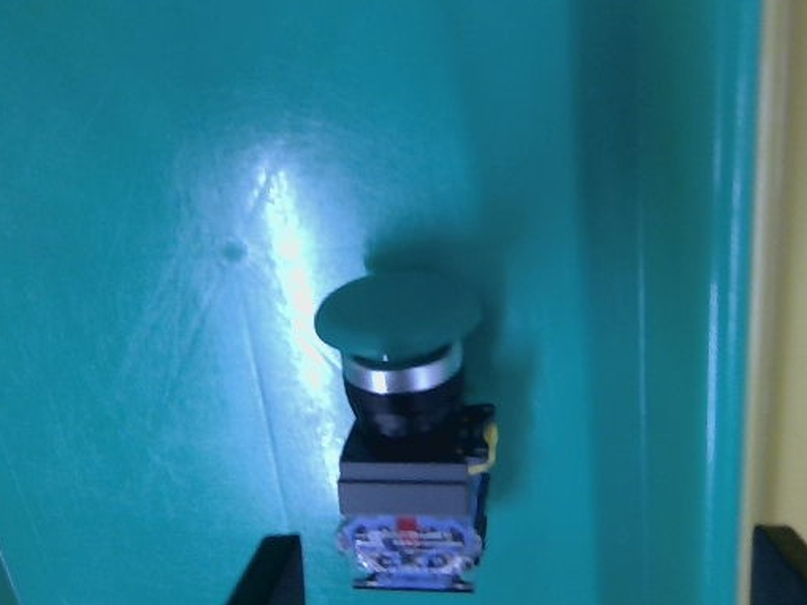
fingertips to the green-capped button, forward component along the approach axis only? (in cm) About 1.8 cm.
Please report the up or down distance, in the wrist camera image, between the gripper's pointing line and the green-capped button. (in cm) Up: 4.8 cm.
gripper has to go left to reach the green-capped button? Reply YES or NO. YES.
